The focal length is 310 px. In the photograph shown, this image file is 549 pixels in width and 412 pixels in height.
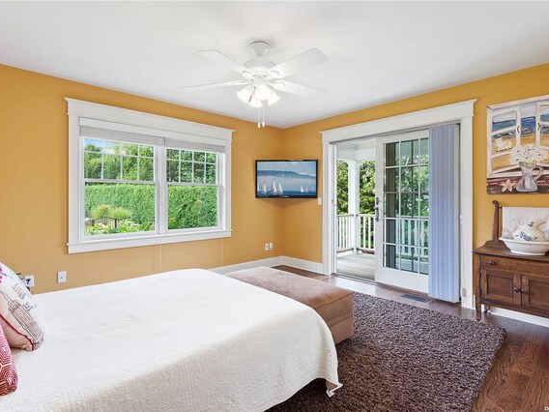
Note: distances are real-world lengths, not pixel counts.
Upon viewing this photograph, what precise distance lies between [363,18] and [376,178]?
253cm

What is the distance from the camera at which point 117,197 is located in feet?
12.3

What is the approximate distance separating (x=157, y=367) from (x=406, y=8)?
2.56m

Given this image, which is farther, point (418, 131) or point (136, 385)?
point (418, 131)

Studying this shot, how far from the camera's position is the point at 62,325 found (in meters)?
1.56

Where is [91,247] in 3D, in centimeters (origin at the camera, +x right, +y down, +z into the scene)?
(-207, 46, 345)

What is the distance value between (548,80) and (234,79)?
3017mm

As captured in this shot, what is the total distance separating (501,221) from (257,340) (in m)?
2.95

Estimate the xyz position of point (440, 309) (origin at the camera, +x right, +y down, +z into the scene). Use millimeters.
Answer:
(1802, 1121, 3385)

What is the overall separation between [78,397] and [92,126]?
3188 millimetres

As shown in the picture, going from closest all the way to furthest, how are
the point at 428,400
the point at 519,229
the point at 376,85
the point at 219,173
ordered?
the point at 428,400 < the point at 519,229 < the point at 376,85 < the point at 219,173

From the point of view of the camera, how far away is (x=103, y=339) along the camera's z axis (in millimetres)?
1414

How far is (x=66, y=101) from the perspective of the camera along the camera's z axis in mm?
3267

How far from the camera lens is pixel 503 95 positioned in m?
3.17

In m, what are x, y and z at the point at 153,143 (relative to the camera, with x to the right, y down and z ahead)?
(-1.57, -0.81, 3.96)

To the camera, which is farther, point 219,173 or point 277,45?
point 219,173

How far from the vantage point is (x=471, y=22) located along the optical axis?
2272mm

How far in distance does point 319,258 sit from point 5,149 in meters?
4.18

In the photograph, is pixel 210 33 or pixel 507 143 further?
pixel 507 143

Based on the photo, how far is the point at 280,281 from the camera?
268 centimetres

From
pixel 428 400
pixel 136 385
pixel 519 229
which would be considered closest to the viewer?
pixel 136 385

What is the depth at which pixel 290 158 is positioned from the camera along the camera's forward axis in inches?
217

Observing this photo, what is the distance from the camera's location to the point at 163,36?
2431 millimetres
